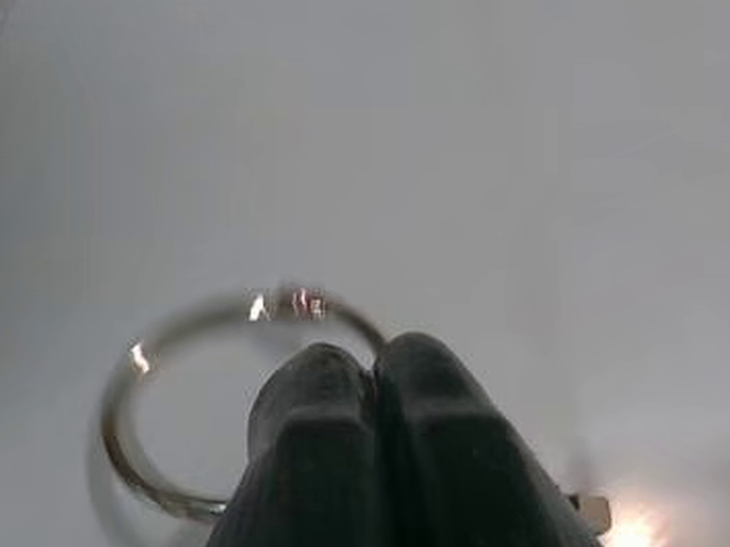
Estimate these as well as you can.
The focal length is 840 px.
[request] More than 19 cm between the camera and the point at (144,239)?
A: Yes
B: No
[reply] B: No
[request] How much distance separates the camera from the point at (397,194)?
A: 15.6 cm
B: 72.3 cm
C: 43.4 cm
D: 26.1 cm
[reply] A: 15.6 cm
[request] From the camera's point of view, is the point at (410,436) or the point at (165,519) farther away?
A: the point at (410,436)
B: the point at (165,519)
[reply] B: the point at (165,519)
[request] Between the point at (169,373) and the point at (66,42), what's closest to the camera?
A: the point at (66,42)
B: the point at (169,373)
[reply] B: the point at (169,373)
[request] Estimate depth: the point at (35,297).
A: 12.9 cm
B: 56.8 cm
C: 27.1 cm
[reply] A: 12.9 cm
